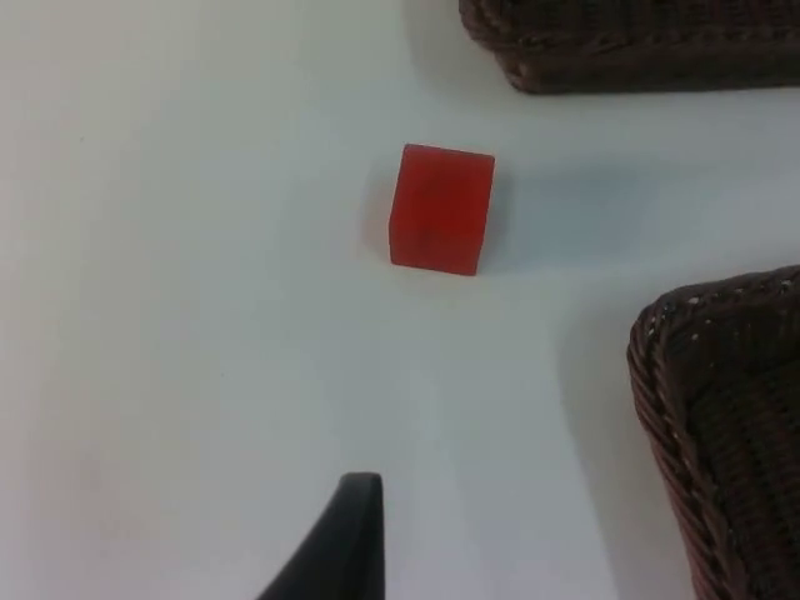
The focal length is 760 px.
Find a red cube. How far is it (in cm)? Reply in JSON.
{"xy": [439, 208], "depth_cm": 38.7}
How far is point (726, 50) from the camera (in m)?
0.403
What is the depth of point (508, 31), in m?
0.398
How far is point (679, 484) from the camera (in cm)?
32.5
